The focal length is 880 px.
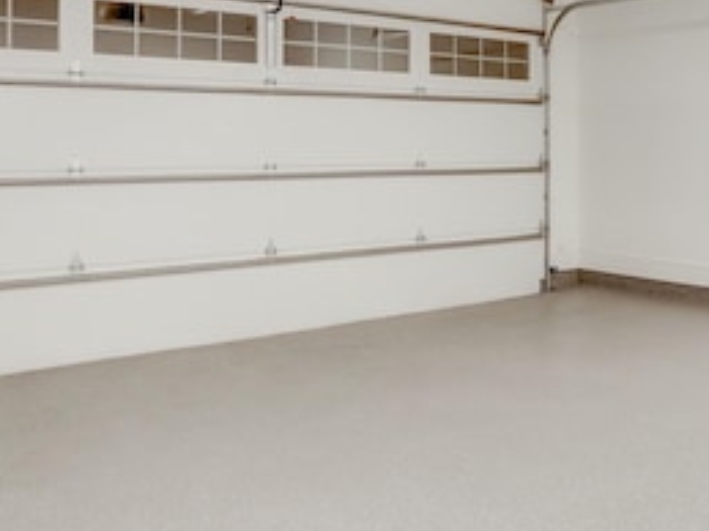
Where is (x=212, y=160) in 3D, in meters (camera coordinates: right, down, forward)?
(-0.85, -0.67, 5.68)

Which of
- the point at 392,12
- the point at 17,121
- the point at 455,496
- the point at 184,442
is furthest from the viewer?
the point at 392,12

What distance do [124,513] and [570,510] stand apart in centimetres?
146

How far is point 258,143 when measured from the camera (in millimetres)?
5821

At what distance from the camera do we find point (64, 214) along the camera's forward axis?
530cm

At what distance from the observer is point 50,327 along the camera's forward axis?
210 inches

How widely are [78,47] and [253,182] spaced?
130 cm

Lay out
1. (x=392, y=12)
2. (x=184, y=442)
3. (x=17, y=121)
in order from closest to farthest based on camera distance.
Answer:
(x=184, y=442) < (x=17, y=121) < (x=392, y=12)

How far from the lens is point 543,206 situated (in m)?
7.22

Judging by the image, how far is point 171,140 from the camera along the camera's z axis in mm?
5544

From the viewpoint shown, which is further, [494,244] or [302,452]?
[494,244]

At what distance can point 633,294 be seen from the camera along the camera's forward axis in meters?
7.04

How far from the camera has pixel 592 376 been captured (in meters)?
4.58

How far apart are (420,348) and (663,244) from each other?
2.57 metres

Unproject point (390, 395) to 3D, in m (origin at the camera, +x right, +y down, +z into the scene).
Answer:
(0.20, 0.62, 4.40)

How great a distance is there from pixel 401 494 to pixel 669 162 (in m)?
4.51

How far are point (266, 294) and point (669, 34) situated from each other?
3.68 metres

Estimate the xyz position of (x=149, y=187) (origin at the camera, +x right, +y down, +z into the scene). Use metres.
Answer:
(-1.18, -0.49, 5.53)

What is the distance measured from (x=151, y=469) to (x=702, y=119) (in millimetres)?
4776

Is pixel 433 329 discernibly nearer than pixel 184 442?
No

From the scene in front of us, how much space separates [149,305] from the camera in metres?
5.60

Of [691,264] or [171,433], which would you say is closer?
[171,433]

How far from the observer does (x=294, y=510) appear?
308 cm
